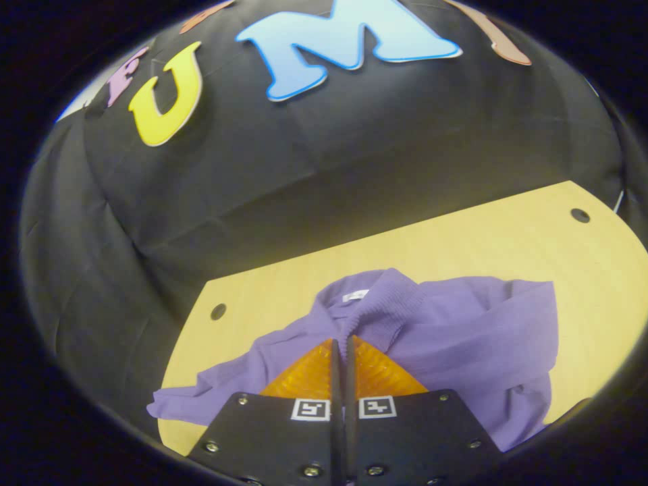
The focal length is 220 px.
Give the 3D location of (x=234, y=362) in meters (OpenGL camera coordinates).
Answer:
(-0.159, -0.229, -0.296)

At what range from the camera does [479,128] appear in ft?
0.956

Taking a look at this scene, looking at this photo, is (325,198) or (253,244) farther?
(253,244)

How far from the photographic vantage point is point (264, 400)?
0.216 feet

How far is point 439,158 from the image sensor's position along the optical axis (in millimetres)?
353

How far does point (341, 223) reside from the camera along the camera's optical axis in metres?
0.485

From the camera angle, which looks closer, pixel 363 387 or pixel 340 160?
pixel 363 387

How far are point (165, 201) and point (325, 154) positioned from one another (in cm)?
44.9

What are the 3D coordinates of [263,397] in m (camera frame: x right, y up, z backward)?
(-0.028, -0.074, -0.068)

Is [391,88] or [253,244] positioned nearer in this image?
[391,88]

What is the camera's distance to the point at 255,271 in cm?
57.0

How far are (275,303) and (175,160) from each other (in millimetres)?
450

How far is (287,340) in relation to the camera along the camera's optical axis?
1.013 ft

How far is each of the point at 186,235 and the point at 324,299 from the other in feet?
1.526

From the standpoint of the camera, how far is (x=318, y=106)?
0.316 metres

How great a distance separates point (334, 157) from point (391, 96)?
174 mm

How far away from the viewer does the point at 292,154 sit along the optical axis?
386 mm

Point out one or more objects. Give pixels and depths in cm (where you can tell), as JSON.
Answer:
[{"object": "purple button-up garment", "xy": [476, 337]}, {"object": "wooden table", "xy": [449, 243], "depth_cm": 36.2}, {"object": "tabletop", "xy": [219, 311], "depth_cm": 48.9}]
